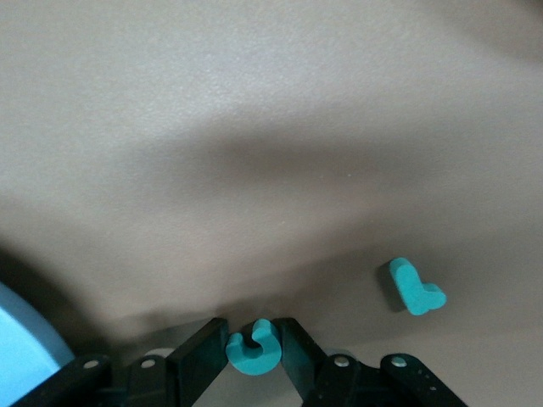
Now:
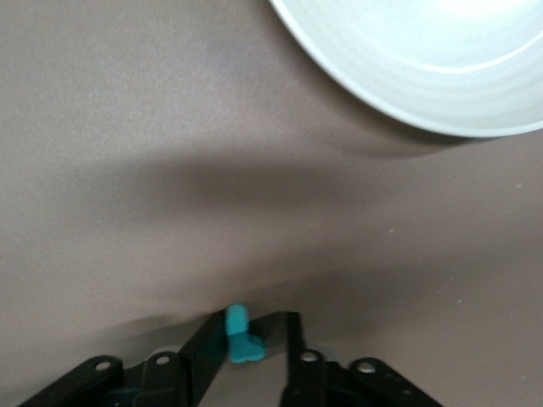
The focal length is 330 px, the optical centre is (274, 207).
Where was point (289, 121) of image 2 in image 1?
[478, 35]
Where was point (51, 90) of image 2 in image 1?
[224, 31]
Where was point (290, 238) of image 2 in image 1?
[474, 174]
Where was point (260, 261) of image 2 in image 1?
[440, 201]
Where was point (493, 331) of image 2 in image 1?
out of view
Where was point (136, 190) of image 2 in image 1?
[309, 131]
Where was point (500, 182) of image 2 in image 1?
out of view
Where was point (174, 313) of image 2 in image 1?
[348, 261]
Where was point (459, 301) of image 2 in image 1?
out of view
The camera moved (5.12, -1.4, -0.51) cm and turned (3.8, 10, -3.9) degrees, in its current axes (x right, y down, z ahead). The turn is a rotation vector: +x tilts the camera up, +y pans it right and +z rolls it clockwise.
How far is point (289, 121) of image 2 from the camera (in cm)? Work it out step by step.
Match in image 1: (478, 35)
Lens distortion: small
Without the rotation = (478, 35) rotated by (-3.8, -10, 3.9) degrees = (410, 86)
Shift in x = 410 - 289 = 121 px
Pixels from centre = 410 - 274 = 136 px
Depth = (focal length * move right - pixels from centre * move ahead) / shift = (330 * 5.12 - 136 * (-0.51)) / 121 = (1689.6 - (-69.36)) / 121 = 1758.96 / 121 = 14.5 cm
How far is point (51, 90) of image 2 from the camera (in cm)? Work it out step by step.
Match in image 1: (224, 31)
Lens distortion: small
Without the rotation = (224, 31) rotated by (-3.8, -10, 3.9) degrees = (177, 47)
Shift in x = 177 - 51 = 126 px
Pixels from centre = 177 - 274 = -97 px
Depth = (focal length * move right - pixels from centre * move ahead) / shift = (330 * 5.12 - (-97) * (-0.51)) / 126 = (1689.6 - 49.47) / 126 = 1640.13 / 126 = 13.0 cm
